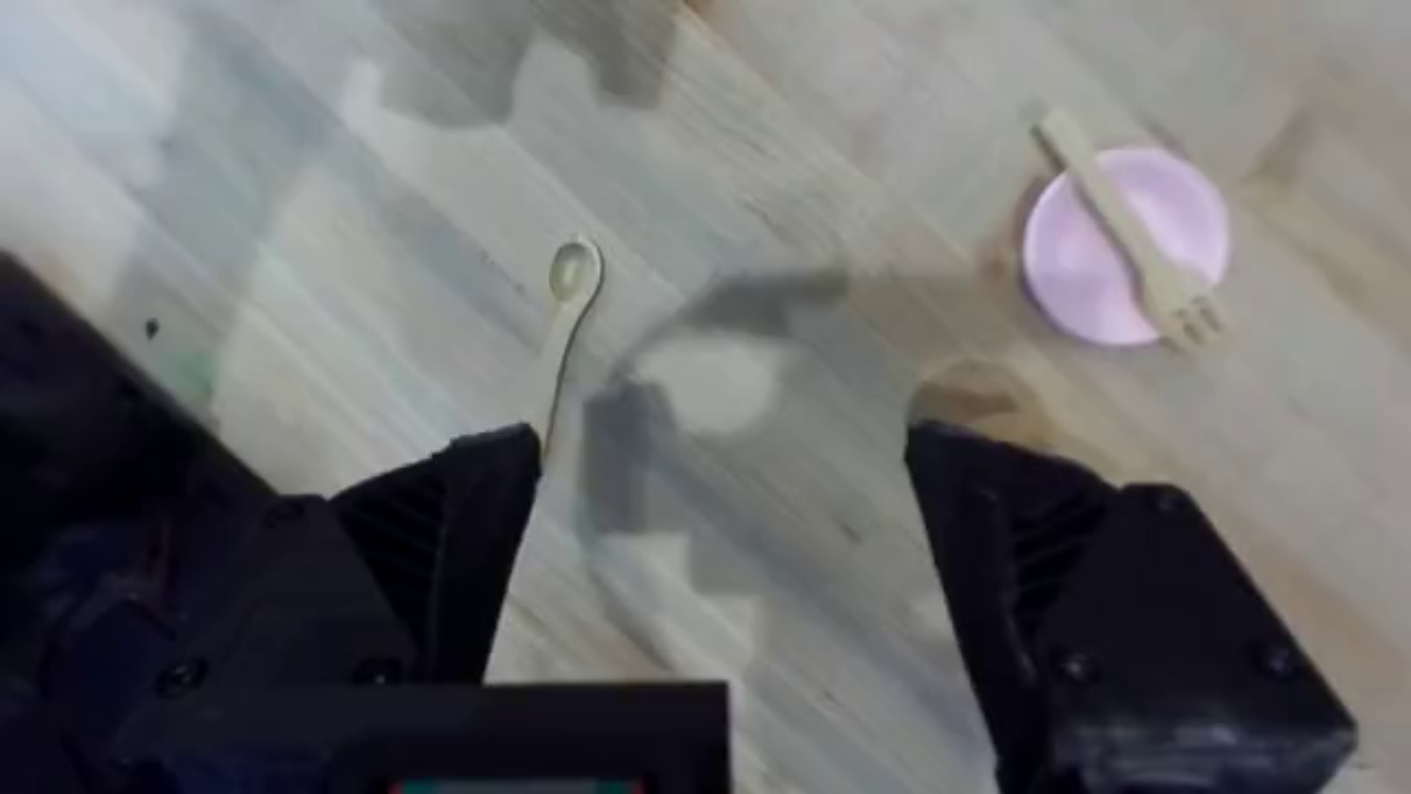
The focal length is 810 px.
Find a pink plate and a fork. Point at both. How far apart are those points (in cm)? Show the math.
Pink plate: at (1074, 267), depth ≈ 33.5 cm
Fork: at (1173, 287), depth ≈ 32.2 cm
Difference in the image plane ≈ 3.5 cm
Depth difference = 33.5 − 32.2 = 1.3 cm
Distance = √(difference in the image plane² + depth difference²) = √(3.5² + 1.3²) = 3.7 cm
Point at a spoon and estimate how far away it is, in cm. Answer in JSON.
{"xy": [576, 272], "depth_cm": 35.5}
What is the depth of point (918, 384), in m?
0.350
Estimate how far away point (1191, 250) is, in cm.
32.8
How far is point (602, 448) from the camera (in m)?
0.363
